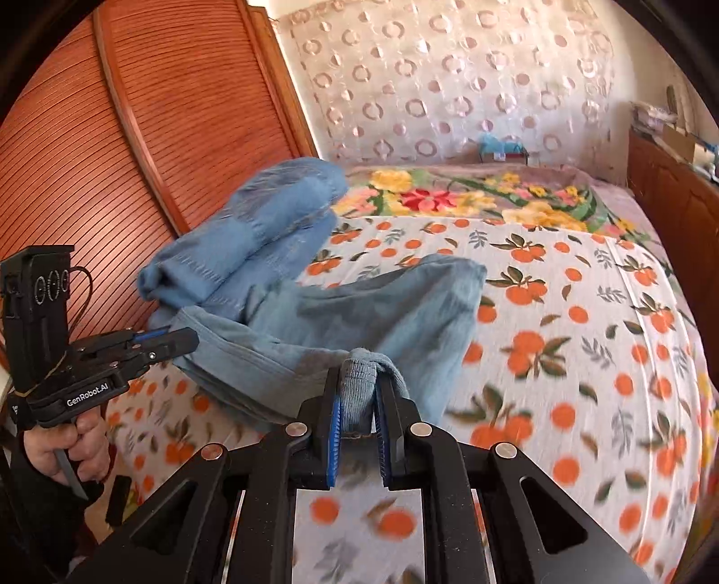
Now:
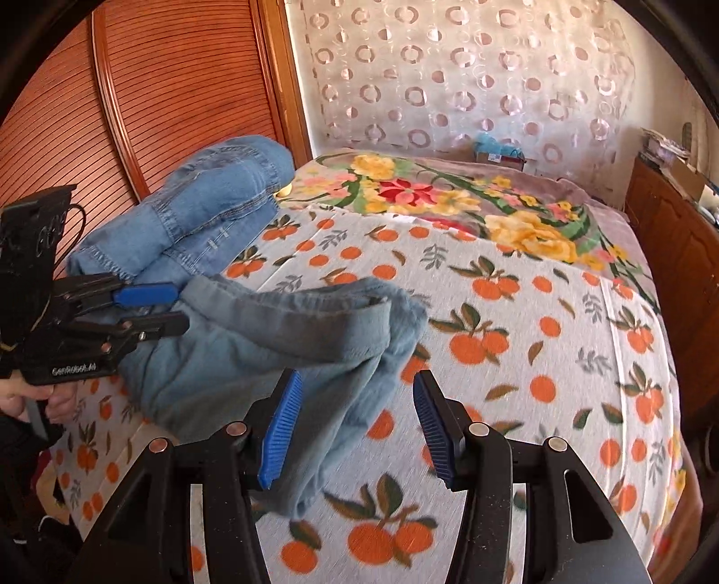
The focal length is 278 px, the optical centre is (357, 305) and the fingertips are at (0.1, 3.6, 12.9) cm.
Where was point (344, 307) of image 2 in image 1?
[428, 273]
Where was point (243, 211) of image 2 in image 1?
[313, 220]
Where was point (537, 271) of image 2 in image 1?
[556, 238]
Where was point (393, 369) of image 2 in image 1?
[472, 311]
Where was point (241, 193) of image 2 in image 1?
[312, 204]
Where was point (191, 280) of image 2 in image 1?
[278, 281]
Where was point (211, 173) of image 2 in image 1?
[284, 188]
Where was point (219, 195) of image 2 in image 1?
[295, 206]
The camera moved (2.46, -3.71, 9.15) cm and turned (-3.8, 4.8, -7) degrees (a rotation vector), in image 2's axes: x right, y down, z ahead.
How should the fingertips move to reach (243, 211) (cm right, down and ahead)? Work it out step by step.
Same point in image 1: (313, 220)
Lens distortion: too large to triangulate
Depth ≈ 27.5 cm
Right of the camera ≈ -12.6 cm
Down from the camera ≈ -10.3 cm
From the fingertips = (right, down, depth) - fingertips = (-12.6, -10.3, 27.5) - (0.1, 3.6, 12.9) = (-12.7, -13.9, 14.6) cm
If I closed now, would that point be between the fingertips? no
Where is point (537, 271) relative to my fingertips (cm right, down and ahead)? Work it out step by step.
Same point in image 1: (556, 238)
Lens distortion: too large to triangulate
Depth ≈ 21.7 cm
Right of the camera ≈ 16.7 cm
Down from the camera ≈ -3.2 cm
From the fingertips = (right, down, depth) - fingertips = (16.7, -3.2, 21.7) - (0.1, 3.6, 12.9) = (16.6, -6.8, 8.8) cm
If I closed now, would that point be between the fingertips? no
